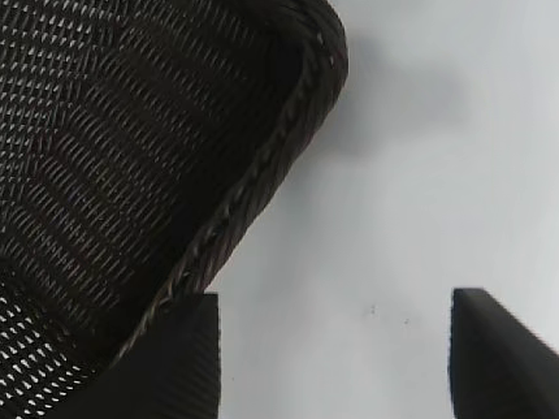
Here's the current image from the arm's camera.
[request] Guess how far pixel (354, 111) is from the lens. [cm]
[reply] 33.8 cm
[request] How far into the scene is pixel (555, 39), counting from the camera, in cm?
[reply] 30.0 cm
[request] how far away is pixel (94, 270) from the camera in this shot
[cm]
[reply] 40.1 cm
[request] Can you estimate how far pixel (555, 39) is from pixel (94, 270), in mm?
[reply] 281 mm
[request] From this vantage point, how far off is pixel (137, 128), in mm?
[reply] 386 mm
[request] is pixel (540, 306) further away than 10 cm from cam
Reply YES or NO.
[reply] YES
